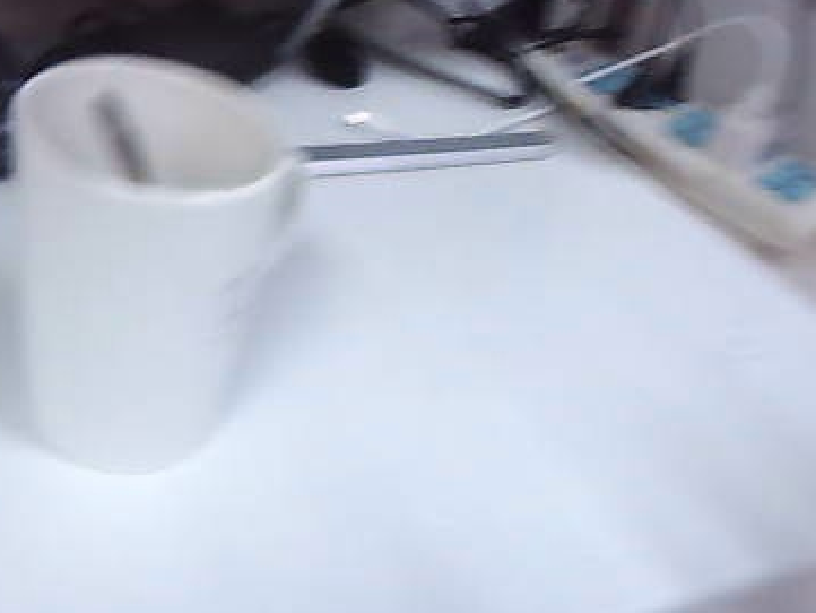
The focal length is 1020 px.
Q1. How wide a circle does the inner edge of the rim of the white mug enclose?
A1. Around 0.078 metres

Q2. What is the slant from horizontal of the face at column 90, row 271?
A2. Around 85 degrees

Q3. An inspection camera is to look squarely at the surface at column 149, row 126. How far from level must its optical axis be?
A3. Around 3 degrees

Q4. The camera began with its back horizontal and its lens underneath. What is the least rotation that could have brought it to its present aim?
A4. Around 56 degrees

